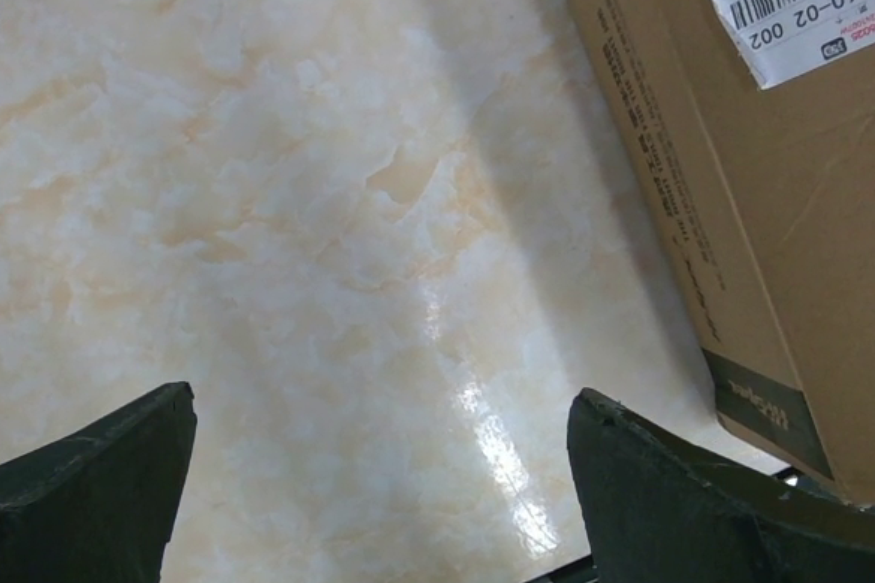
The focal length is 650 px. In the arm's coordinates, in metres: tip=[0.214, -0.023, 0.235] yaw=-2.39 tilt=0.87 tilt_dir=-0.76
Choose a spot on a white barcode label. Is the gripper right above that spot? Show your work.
White barcode label: at (805, 11)
Where the gripper would land: (400, 355)
Offset right in the image ≈ 0.132 m
Offset up in the image ≈ 0.118 m
Image right, in the arm's axes = (cos(yaw), sin(yaw)) = (cos(-2.39), sin(-2.39)) = (-0.731, -0.683)
Image up, in the arm's axes = (-sin(yaw), cos(yaw)) = (0.683, -0.731)
Move = offset right * image right + offset up * image up = 0.132 * (-0.731, -0.683) + 0.118 * (0.683, -0.731) = (-0.016, -0.176) m
Goal = tip + move = (0.214, -0.023) + (-0.016, -0.176) = (0.198, -0.199) m
Distance to move = sqrt((-0.016)^2 + (-0.176)^2) = 0.177 m
Lined up (within 0.02 m)? 0.177 >= 0.02, so no
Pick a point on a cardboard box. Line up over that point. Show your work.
Cardboard box: at (818, 180)
Where the gripper would land: (400, 355)
Offset right in the image ≈ 0.144 m
Offset up in the image ≈ 0.066 m
Image right, in the arm's axes = (cos(yaw), sin(yaw)) = (cos(-2.39), sin(-2.39)) = (-0.731, -0.683)
Image up, in the arm's axes = (-sin(yaw), cos(yaw)) = (0.683, -0.731)
Move = offset right * image right + offset up * image up = 0.144 * (-0.731, -0.683) + 0.066 * (0.683, -0.731) = (-0.060, -0.147) m
Goal = tip + move = (0.214, -0.023) + (-0.060, -0.147) = (0.154, -0.170) m
Distance to move = sqrt((-0.060)^2 + (-0.147)^2) = 0.159 m
Lined up before moving (within 0.02 m)? 0.159 >= 0.02, so no
